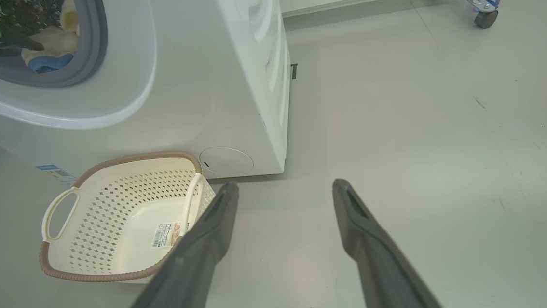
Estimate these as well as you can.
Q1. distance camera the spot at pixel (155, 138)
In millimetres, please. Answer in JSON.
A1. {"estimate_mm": 442}

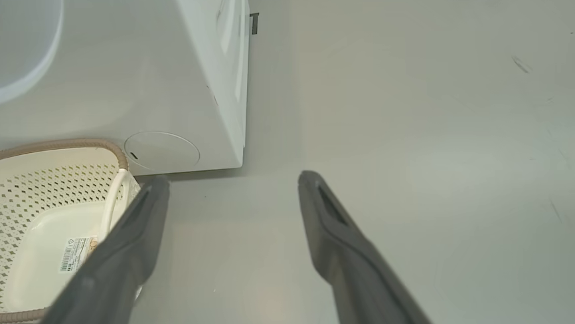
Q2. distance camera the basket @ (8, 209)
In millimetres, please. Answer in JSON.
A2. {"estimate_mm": 464}

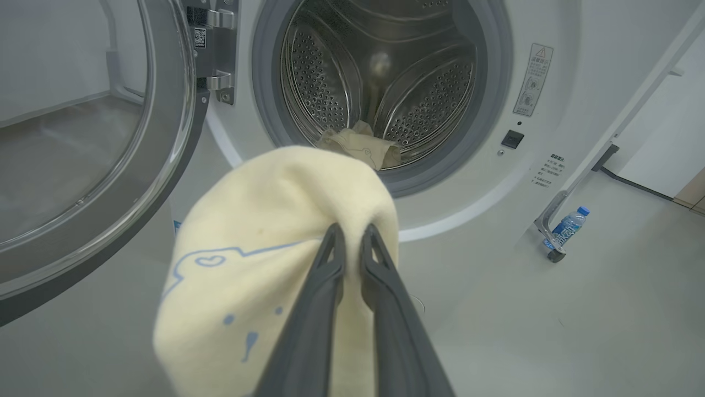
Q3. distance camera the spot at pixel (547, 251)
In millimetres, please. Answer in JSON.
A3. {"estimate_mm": 1073}

